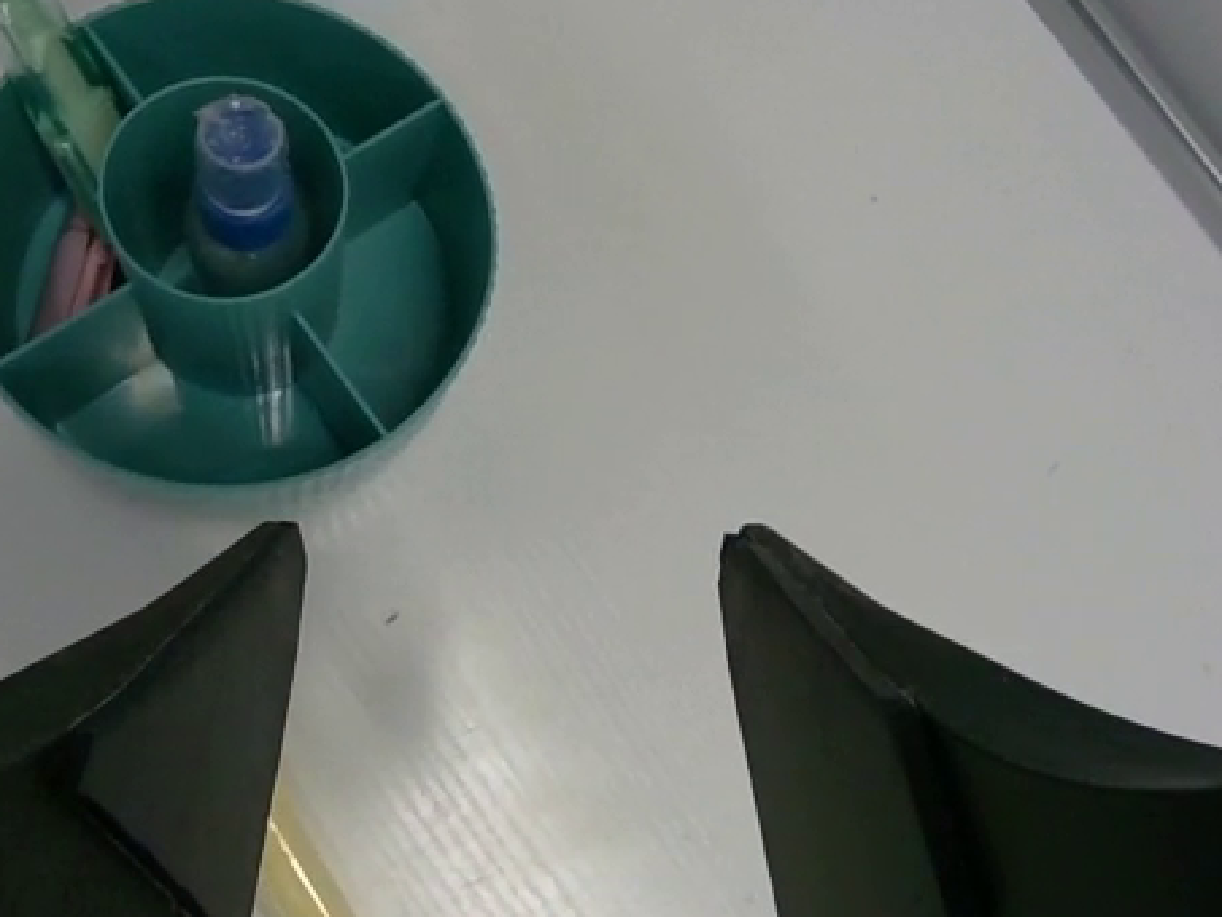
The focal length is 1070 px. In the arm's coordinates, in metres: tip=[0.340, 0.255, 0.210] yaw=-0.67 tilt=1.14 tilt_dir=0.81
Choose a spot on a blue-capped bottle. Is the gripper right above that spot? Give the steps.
Blue-capped bottle: pixel (238, 192)
Spot straight below the gripper: (385, 636)
Offset right in the image ≈ -0.047 m
Offset up in the image ≈ 0.088 m
Image right, in the arm's axes = (cos(yaw), sin(yaw)) = (cos(-0.67), sin(-0.67)) = (0.784, -0.621)
Image up, in the arm's axes = (-sin(yaw), cos(yaw)) = (0.621, 0.784)
Move = offset right * image right + offset up * image up = -0.047 * (0.784, -0.621) + 0.088 * (0.621, 0.784) = (0.018, 0.098) m
New position = tip + move = (0.340, 0.255) + (0.018, 0.098) = (0.358, 0.353) m
Length of the move = sqrt(0.018^2 + 0.098^2) = 0.100 m
Lined up (within 0.02 m)? 0.100 >= 0.02, so no
